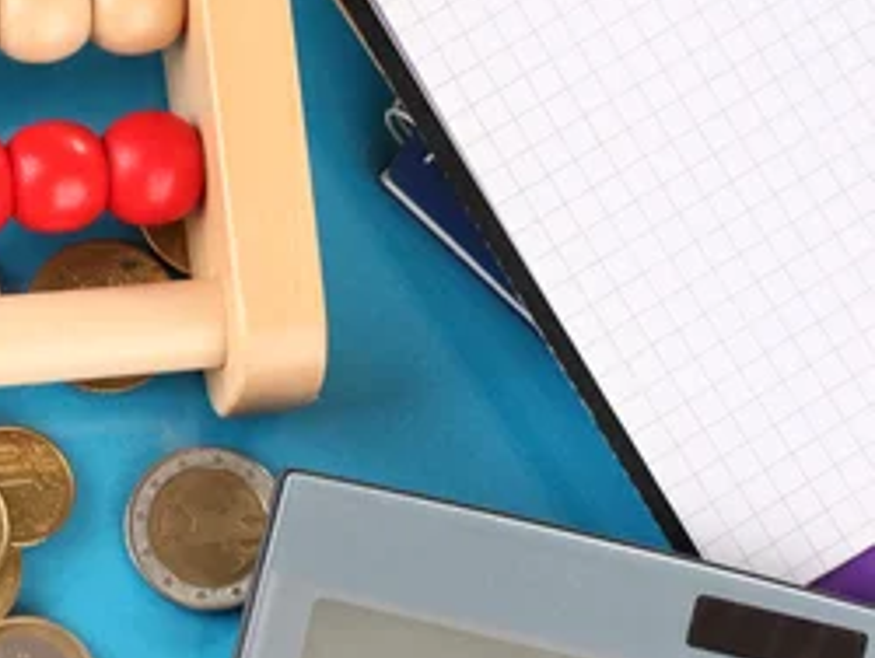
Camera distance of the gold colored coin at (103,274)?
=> 65.1 centimetres
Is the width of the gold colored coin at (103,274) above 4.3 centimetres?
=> No
